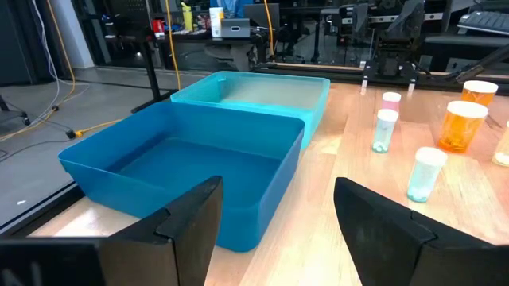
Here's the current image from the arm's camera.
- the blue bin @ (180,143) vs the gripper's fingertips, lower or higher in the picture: higher
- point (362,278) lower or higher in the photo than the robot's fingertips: lower
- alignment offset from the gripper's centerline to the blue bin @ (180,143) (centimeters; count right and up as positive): (-14, -9)
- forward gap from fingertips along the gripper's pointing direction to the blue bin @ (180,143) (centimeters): 32
